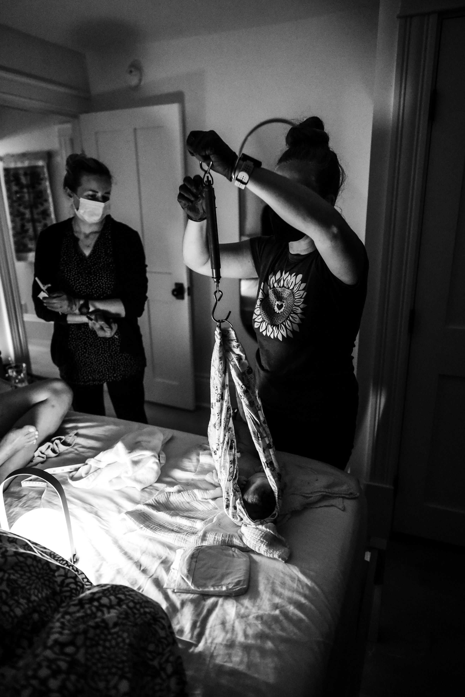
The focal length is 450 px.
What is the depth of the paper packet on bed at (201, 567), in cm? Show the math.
Edges: (170, 567), (249, 574)
Actual span: about 16.7 cm
Span in the image = sqrt((249 - 170)^2 + (574 - 567)^2) = 79 px
Distance = focal length * actual span / span in the image = 450 * 16.7 / 79 = 95.1 cm
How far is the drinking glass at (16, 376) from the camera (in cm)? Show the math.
Edges: (16, 363), (16, 387)
Actual span: about 16.1 cm
Span in the image = 387 - 363 = 24 px
Distance = focal length * actual span / span in the image = 450 * 16.1 / 24 = 301.9 cm
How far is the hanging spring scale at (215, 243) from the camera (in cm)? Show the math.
Edges: (211, 163), (221, 322)
Actual span: about 31.9 cm
Span in the image = sqrt((221 - 211)^2 + (322 - 163)^2) = 159 px
Distance = focal length * actual span / span in the image = 450 * 31.9 / 159 = 90.3 cm
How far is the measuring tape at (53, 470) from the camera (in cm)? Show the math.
Edges: (25, 487), (80, 463)
Actual span: about 18.0 cm
Span in the image = sqrt((80 - 25)^2 + (487 - 463)^2) = 60 px
Distance = focal length * actual span / span in the image = 450 * 18.0 / 60 = 135.0 cm
